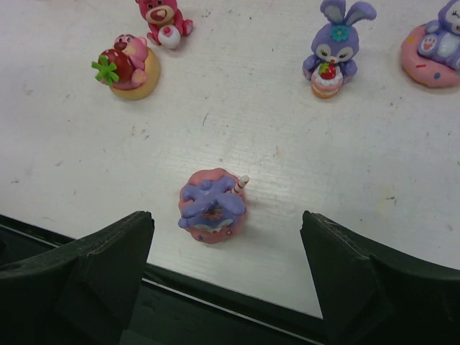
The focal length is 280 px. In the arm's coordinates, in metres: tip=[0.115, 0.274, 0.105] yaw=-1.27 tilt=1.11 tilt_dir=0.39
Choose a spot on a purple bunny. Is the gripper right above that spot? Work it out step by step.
Purple bunny: pixel (336, 42)
Where the gripper would land: (231, 211)
Offset right in the image: about 0.079 m
Offset up in the image: about 0.132 m
Image right, in the arm's axes = (cos(yaw), sin(yaw)) = (cos(-1.27), sin(-1.27)) = (0.296, -0.955)
Image up, in the arm's axes = (-sin(yaw), cos(yaw)) = (0.955, 0.296)
Move = offset right * image right + offset up * image up = 0.079 * (0.296, -0.955) + 0.132 * (0.955, 0.296) = (0.149, -0.036) m
Target = tip + move = (0.115, 0.274) + (0.149, -0.036) = (0.264, 0.238) m
Length of the move = sqrt(0.149^2 + (-0.036)^2) = 0.153 m
Lined up (within 0.02 m)? 0.153 >= 0.02, so no
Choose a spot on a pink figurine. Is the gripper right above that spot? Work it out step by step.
Pink figurine: pixel (168, 25)
Where the gripper would land: (231, 211)
Offset right in the image: about -0.073 m
Offset up in the image: about 0.192 m
Image right, in the arm's axes = (cos(yaw), sin(yaw)) = (cos(-1.27), sin(-1.27)) = (0.296, -0.955)
Image up, in the arm's axes = (-sin(yaw), cos(yaw)) = (0.955, 0.296)
Move = offset right * image right + offset up * image up = -0.073 * (0.296, -0.955) + 0.192 * (0.955, 0.296) = (0.162, 0.127) m
Target = tip + move = (0.115, 0.274) + (0.162, 0.127) = (0.277, 0.401) m
Length of the move = sqrt(0.162^2 + 0.127^2) = 0.206 m
Lined up (within 0.02 m)? 0.206 >= 0.02, so no
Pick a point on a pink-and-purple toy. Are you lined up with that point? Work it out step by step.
Pink-and-purple toy: pixel (430, 49)
Where the gripper would land: (231, 211)
Offset right in the image: about 0.156 m
Offset up in the image: about 0.133 m
Image right, in the arm's axes = (cos(yaw), sin(yaw)) = (cos(-1.27), sin(-1.27)) = (0.296, -0.955)
Image up, in the arm's axes = (-sin(yaw), cos(yaw)) = (0.955, 0.296)
Move = offset right * image right + offset up * image up = 0.156 * (0.296, -0.955) + 0.133 * (0.955, 0.296) = (0.173, -0.110) m
Target = tip + move = (0.115, 0.274) + (0.173, -0.110) = (0.288, 0.164) m
Length of the move = sqrt(0.173^2 + (-0.110)^2) = 0.205 m
Lined up (within 0.02 m)? 0.205 >= 0.02, so no
